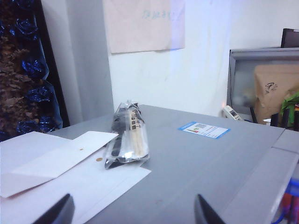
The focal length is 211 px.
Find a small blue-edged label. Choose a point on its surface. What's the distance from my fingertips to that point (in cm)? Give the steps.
Where the fingertips would meet: pixel (132, 197), depth ≈ 9.5 cm
Small blue-edged label: pixel (204, 130), depth ≈ 31.5 cm
Forward = object depth - fingertip depth = 31.5 - 9.5 = 22.0 cm
Right of the fingertips ≈ 8.5 cm
Down from the fingertips ≈ -1.1 cm
Straight-line distance = √(forward² + right² + down²) = √(22.0² + 8.5² + (-1.1)²) = 23.6 cm
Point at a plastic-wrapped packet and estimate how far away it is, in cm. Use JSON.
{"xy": [127, 135], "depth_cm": 27.6}
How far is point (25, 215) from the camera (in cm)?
15.7
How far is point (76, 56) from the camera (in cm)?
61.7
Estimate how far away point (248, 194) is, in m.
0.176
